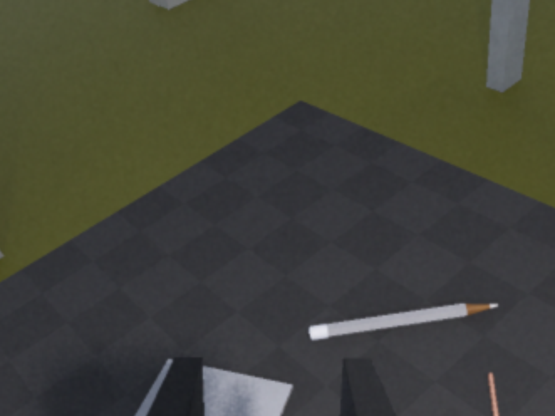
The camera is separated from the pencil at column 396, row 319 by 0.427 metres.
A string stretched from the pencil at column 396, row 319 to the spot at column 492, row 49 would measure 1.744 metres.
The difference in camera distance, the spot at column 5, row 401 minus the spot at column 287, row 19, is -2.356 metres.
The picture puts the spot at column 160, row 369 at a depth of 0.444 metres.
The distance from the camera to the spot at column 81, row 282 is 0.540 metres.
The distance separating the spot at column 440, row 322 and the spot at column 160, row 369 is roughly 0.212 metres.
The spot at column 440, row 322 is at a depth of 0.429 metres.
